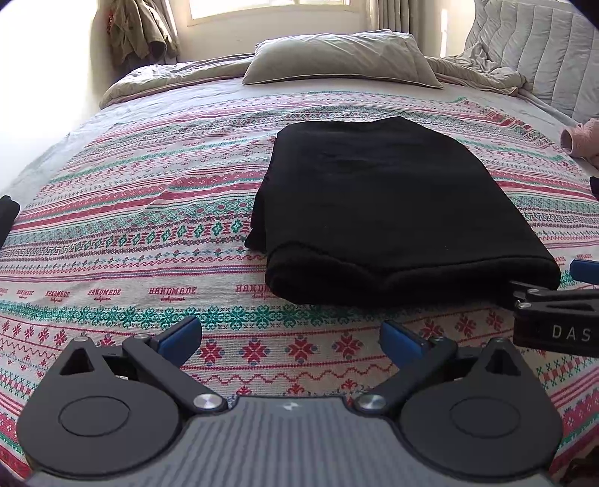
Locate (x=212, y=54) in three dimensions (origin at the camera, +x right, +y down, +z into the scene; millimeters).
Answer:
(-669, -1722, 1856)

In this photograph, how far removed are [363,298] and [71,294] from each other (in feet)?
0.808

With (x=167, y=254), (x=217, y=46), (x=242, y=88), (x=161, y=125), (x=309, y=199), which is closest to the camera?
(x=309, y=199)

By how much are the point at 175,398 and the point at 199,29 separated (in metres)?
2.654

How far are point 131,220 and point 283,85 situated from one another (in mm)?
635

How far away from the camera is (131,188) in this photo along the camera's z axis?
317mm

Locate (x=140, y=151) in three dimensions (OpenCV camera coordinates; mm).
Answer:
(-264, -183, 412)

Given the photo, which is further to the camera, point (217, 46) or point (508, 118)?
point (217, 46)

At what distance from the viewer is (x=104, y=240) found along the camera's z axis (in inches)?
9.63

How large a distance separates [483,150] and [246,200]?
0.391 m

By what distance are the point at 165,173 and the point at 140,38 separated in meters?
2.072

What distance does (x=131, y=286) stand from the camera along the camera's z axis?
199 millimetres

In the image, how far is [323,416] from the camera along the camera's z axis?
56 mm

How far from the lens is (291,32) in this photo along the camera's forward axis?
1793 mm

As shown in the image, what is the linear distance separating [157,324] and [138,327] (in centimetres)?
1.6

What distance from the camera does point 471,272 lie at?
14.8 centimetres

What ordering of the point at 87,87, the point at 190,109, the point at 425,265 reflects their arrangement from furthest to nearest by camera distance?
the point at 87,87 > the point at 190,109 > the point at 425,265

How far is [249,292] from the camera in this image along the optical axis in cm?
18.9

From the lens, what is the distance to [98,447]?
38 millimetres

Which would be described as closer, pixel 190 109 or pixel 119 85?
pixel 190 109

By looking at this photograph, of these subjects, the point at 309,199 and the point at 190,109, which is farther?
the point at 190,109

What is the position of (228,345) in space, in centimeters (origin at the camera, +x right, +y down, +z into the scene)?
(-3.8, 5.4, 16.1)

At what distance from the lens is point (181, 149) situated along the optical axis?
1.303ft
